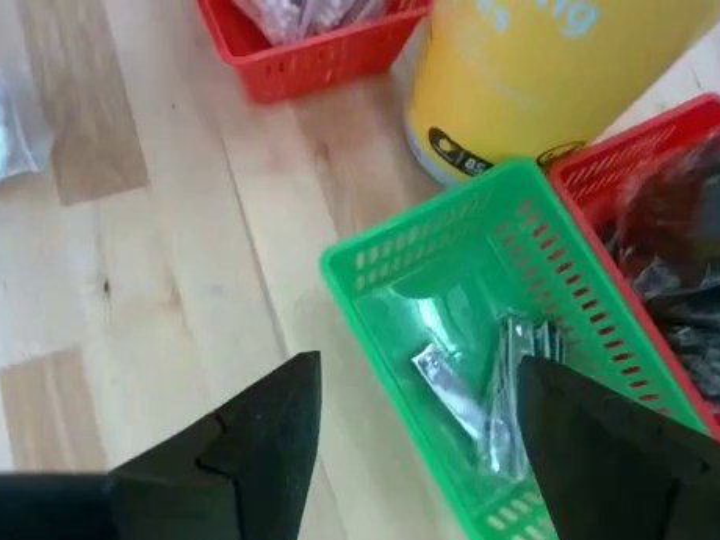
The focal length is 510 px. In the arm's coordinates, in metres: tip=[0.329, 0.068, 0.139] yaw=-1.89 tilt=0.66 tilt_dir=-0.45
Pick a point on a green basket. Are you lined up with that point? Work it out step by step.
Green basket: pixel (387, 274)
Going straight down, the gripper lands at: (361, 408)
Gap right in the picture ≈ 0.013 m
Gap up in the picture ≈ 0.067 m
Picture right, in the arm's axes = (cos(yaw), sin(yaw)) = (cos(-1.89), sin(-1.89)) = (-0.314, -0.949)
Picture up, in the arm's axes = (-sin(yaw), cos(yaw)) = (0.949, -0.314)
Move = gap right × picture right + gap up × picture up = 0.013 × (-0.314, -0.949) + 0.067 × (0.949, -0.314) = (0.060, -0.033) m
Goal = tip + move = (0.329, 0.068) + (0.060, -0.033) = (0.389, 0.035) m
Length of the move = √(0.060² + (-0.033)²) = 0.068 m
Lined up (within 0.02 m)? 0.068 ≥ 0.02, so no
